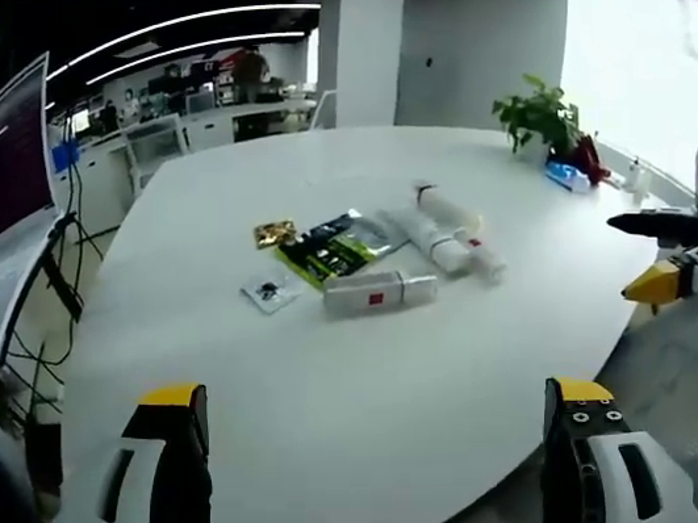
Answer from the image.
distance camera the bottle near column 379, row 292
The camera is 28.6 centimeters from the bottle near column 379, row 292.
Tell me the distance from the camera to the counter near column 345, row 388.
The camera is 22.2 centimeters from the counter near column 345, row 388.
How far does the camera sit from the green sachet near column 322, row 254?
That's 37.0 centimeters.
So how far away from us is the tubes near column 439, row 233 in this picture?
Depth: 36.2 centimeters.
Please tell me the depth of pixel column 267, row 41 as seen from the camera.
Its depth is about 349.2 centimeters.
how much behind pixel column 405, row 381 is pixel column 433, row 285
Pixel column 433, row 285 is 7.9 centimeters farther back.
